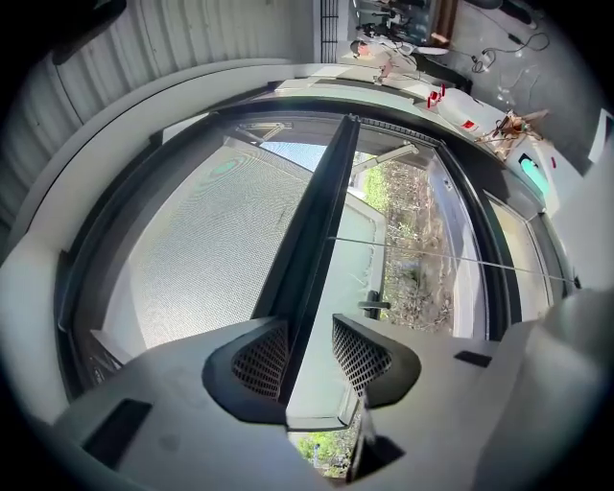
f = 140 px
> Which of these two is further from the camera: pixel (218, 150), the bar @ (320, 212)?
Pixel (218, 150).
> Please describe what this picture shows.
A wide-angle view looks past two dark, textured gripper fingers towards a dark-framed window with a pale screen on the left and greenery outside, while assorted items and cables lie at the upper right.
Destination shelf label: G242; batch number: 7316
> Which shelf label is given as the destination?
The destination shelf label is G242.
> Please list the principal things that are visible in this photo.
Window, screen, gripper fingers, plants outside, cables, cluttered ledge
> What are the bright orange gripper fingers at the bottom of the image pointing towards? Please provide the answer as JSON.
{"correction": "The gripper fingers are black or dark grey, not bright orange.", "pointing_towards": "the window"}
